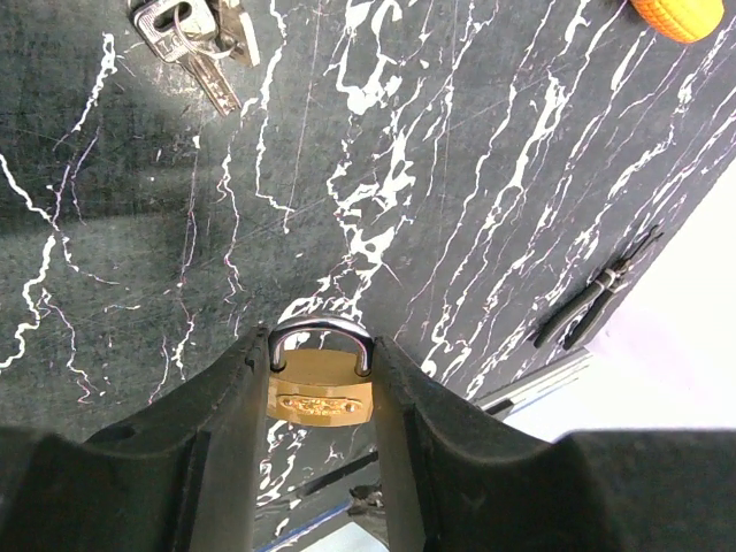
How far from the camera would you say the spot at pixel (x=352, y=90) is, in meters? 0.180 meters
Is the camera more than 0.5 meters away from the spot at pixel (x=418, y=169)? nope
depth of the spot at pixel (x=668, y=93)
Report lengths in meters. 0.346 meters
